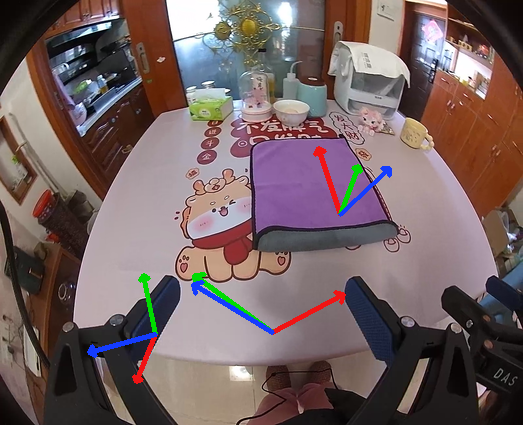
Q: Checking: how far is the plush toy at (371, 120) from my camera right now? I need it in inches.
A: 20.8in
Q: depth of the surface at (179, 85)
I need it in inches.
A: 26.3in
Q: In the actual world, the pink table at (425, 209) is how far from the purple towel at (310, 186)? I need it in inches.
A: 12.6in
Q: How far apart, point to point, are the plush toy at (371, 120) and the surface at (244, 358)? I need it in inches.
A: 28.6in
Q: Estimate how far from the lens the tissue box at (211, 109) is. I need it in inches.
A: 23.6in
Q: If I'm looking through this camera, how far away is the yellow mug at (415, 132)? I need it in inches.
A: 19.1in
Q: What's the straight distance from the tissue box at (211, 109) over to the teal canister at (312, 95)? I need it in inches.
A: 13.6in
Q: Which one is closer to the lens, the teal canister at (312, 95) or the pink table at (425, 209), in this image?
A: the pink table
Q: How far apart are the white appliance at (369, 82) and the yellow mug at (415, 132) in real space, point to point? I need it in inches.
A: 9.8in
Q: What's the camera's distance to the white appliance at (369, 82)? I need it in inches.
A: 20.6in
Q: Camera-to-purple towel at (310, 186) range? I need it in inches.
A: 17.0in
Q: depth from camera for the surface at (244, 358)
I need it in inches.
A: 10.0in
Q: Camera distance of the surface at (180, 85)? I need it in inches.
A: 26.3in
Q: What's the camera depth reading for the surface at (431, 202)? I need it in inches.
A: 15.8in
